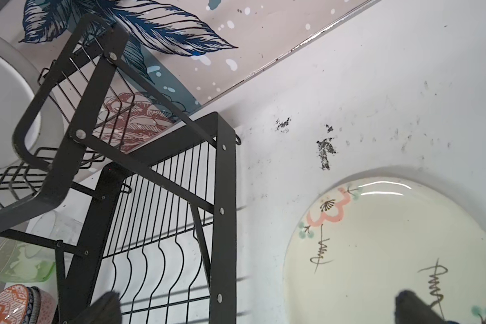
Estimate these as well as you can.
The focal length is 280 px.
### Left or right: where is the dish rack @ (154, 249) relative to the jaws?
left

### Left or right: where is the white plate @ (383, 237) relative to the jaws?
right

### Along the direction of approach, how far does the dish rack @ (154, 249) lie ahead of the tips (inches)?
10.5 in

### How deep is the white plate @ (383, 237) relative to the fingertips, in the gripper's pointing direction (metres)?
0.156 m

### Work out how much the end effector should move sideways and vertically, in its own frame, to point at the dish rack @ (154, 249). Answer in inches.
left 6.4 in, down 9.8 in

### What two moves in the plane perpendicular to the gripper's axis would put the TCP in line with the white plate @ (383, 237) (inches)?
right 5.3 in, down 4.8 in

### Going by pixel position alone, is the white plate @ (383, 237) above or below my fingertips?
above

